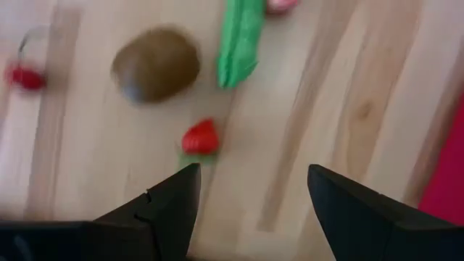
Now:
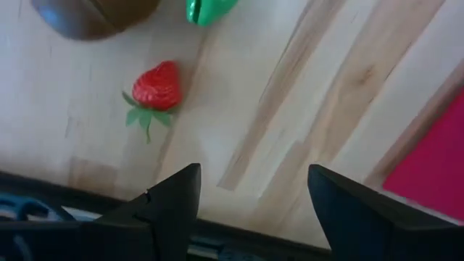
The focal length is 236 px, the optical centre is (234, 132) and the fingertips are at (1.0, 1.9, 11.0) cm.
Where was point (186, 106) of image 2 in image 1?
[222, 153]
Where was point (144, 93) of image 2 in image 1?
[191, 141]
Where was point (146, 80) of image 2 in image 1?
[192, 132]
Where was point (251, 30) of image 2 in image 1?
[267, 88]
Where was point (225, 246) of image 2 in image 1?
out of view
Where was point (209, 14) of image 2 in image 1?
[236, 79]
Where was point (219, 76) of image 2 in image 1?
[246, 126]
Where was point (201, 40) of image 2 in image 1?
[230, 100]
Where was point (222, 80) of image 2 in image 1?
[250, 129]
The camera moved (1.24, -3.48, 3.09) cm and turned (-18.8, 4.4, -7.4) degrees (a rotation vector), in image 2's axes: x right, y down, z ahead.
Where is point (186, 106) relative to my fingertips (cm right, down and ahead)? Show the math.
In image 1: (222, 153)
Lens distortion: small
With the camera's turn undone = (222, 153) rotated by (18.8, -4.4, 7.4) degrees = (205, 71)
Shift in y = 71 - 106 = -35 px
Pixels from centre = 71 - 132 = -61 px
Depth = (focal length * move down - pixels from centre * move ahead) / shift = (236 * (-3.48) - (-61) * 3.09) / (-35) = (-821.28 - (-188.49)) / (-35) = -632.79 / (-35) = 18.1 cm
Right of the camera = (x - centre x) * depth / focal length = (186 - 234) * 18.1 / 236 = -3.7 cm
Down from the camera = (y - centre y) * depth / focal length = (106 - 132) * 18.1 / 236 = -2.0 cm
From the fingertips = (right, down, depth) - fingertips = (-3.7, -2.0, 18.1) - (1.0, 1.9, 11.0) = (-4.7, -3.9, 7.1) cm
Between the fingers? no
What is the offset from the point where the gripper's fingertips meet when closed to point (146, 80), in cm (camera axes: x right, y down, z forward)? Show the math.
In image 1: (192, 132)
Lens distortion: small
With the camera's turn undone = (192, 132) rotated by (18.8, -4.4, 7.4) degrees = (175, 44)
Shift in y = 44 - 80 = -36 px
Pixels from centre = 44 - 132 = -88 px
Depth = (focal length * move down - pixels from centre * move ahead) / shift = (236 * (-3.48) - (-88) * 3.09) / (-36) = (-821.28 - (-271.92)) / (-36) = -549.36 / (-36) = 15.3 cm
Right of the camera = (x - centre x) * depth / focal length = (146 - 234) * 15.3 / 236 = -5.7 cm
Down from the camera = (y - centre y) * depth / focal length = (80 - 132) * 15.3 / 236 = -3.4 cm
From the fingertips = (right, down, depth) - fingertips = (-5.7, -3.4, 15.3) - (1.0, 1.9, 11.0) = (-6.7, -5.3, 4.3) cm
Between the fingers? no
